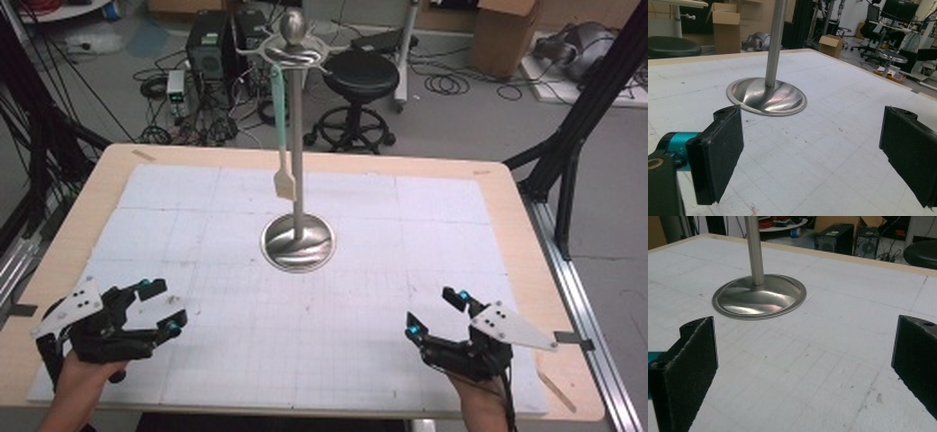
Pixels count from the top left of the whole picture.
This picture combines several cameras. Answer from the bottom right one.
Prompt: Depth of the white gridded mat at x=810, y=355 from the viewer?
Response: 26.3 cm

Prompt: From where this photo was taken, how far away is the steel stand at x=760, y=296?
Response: 35.8 cm

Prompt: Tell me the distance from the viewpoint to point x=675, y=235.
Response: 225.1 cm

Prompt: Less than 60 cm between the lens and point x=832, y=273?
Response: yes

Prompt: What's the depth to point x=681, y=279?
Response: 44.1 cm

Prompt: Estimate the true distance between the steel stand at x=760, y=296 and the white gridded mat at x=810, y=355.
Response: 13.9 cm

